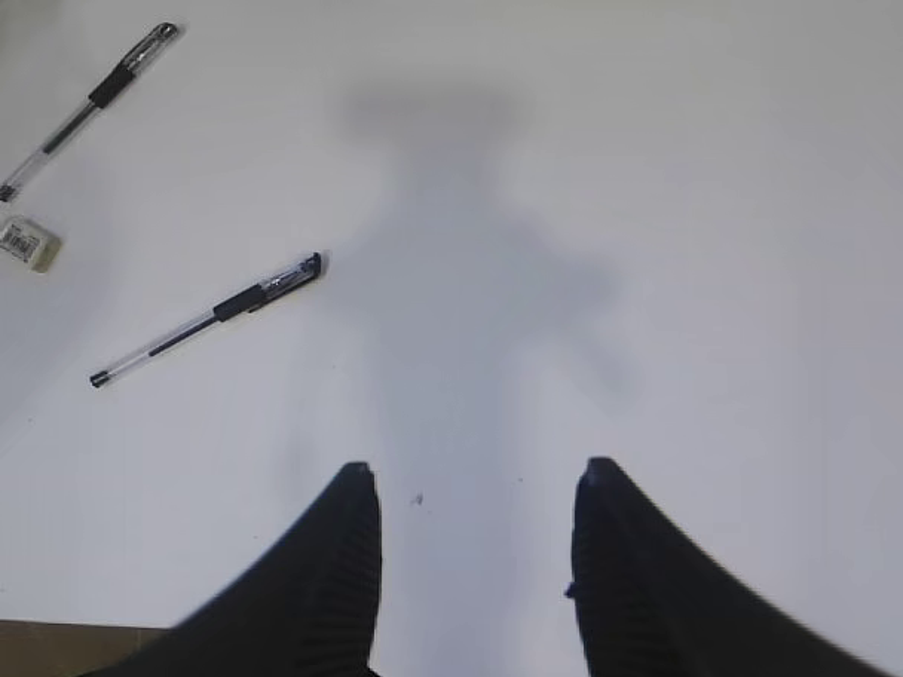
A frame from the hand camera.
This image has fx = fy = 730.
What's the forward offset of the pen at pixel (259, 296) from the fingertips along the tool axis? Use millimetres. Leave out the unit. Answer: 292
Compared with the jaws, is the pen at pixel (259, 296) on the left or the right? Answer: left
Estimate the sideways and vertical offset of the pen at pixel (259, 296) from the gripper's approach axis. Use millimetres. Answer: left: 116, down: 83
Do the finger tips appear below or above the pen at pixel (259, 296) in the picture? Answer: below
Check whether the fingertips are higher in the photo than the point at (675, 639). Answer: yes
